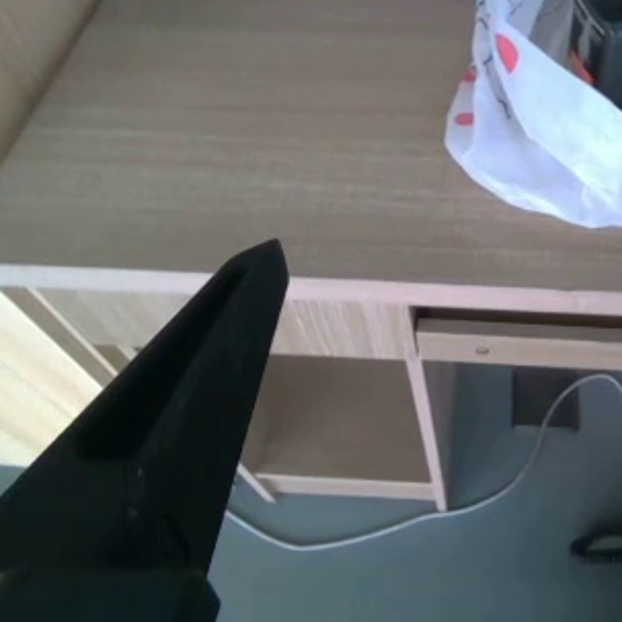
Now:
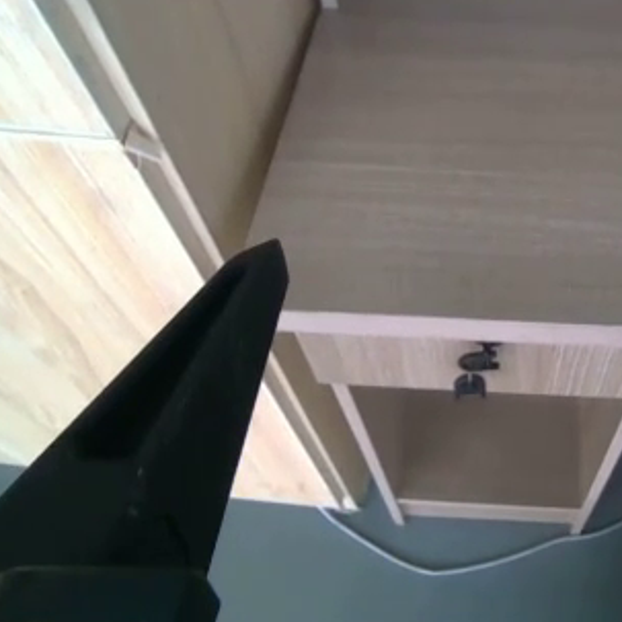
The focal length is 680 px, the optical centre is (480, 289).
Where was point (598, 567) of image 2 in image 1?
[462, 541]
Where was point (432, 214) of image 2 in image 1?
[164, 176]
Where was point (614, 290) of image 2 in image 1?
[319, 244]
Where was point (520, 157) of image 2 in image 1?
[264, 123]
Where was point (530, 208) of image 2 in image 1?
[260, 170]
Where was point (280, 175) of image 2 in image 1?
[29, 141]
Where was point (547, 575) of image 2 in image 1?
[410, 549]
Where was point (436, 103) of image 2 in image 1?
[198, 74]
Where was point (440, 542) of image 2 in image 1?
[309, 518]
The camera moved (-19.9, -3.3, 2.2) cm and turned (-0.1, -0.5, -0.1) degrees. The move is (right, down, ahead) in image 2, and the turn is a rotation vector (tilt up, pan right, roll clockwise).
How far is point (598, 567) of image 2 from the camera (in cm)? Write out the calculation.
In image 1: (462, 541)
Lens distortion: small
With the camera's turn undone = (462, 541) rotated by (0.1, 0.5, 0.1) degrees = (468, 540)
Disparity in x = 468 − 598 = -130 px
Pixels from centre = 468 − 480 = -12 px
Depth = (focal length × move right − pixels from centre × move ahead) ÷ disparity = (680 × (-19.9) − (-12) × 2.2) ÷ (-130) = (-13532 − (-26.4)) ÷ (-130) = -13505.6 ÷ (-130) = 103.9 cm
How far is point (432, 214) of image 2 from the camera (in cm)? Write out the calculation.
In image 1: (164, 176)
Lens distortion: small
With the camera's turn undone = (164, 176) rotated by (0.1, 0.5, 0.1) degrees = (171, 175)
Disparity in x = 171 − 432 = -261 px
Pixels from centre = 171 − 480 = -309 px
Depth = (focal length × move right − pixels from centre × move ahead) ÷ disparity = (680 × (-19.9) − (-309) × 2.2) ÷ (-261) = (-13532 − (-679.8)) ÷ (-261) = -12852.2 ÷ (-261) = 49.2 cm
